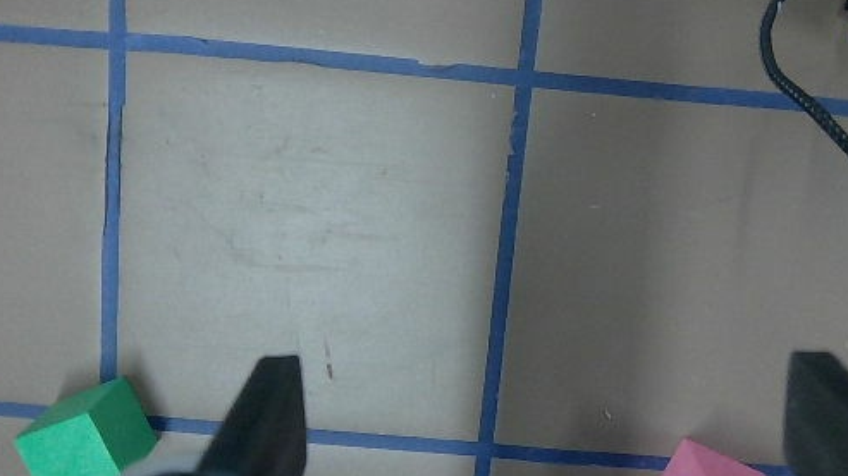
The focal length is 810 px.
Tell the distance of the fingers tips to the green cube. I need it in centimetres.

The distance separating the green cube from the fingertips is 39 cm.

